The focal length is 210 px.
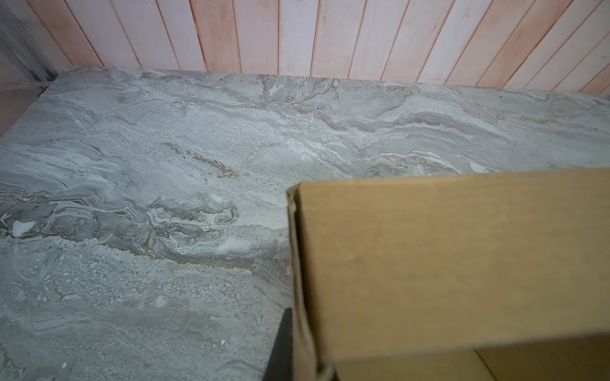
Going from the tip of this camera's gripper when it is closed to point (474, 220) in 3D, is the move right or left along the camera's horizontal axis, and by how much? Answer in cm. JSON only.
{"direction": "right", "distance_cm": 4.8}

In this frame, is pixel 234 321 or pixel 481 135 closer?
pixel 234 321

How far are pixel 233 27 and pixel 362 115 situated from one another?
26.2 centimetres

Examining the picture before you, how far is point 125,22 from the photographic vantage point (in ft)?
1.153

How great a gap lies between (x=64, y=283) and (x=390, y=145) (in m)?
0.426

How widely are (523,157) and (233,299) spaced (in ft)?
1.583

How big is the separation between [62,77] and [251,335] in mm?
510

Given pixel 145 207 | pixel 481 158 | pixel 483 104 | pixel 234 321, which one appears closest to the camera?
pixel 234 321

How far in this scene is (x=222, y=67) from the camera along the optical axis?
412 mm

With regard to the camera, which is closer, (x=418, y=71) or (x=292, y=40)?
(x=292, y=40)

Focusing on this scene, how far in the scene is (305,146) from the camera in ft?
1.066

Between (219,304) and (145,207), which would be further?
(145,207)

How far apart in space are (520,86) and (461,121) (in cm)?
22.9

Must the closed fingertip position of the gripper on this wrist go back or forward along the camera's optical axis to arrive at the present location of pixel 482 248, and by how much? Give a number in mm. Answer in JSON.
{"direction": "back", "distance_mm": 41}

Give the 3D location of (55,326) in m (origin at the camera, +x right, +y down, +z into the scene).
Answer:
(-0.216, 0.108, 0.189)

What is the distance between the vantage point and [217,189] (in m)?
0.274

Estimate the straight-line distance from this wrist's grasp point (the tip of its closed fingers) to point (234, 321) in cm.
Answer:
13.5

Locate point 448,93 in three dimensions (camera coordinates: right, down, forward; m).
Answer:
(0.304, -0.195, 0.433)

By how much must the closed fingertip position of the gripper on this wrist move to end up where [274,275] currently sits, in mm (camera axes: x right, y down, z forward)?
(-24, 27, 131)

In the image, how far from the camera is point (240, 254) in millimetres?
234

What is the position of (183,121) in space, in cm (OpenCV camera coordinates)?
(-18.0, -11.0, 33.4)

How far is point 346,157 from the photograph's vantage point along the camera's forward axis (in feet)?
1.050

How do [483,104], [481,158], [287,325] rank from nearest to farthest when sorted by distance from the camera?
1. [287,325]
2. [481,158]
3. [483,104]

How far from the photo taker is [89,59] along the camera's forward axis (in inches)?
15.36

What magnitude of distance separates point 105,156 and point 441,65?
596mm

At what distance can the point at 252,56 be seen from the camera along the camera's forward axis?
40.0 centimetres

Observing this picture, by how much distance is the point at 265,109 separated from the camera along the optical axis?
36.3 cm
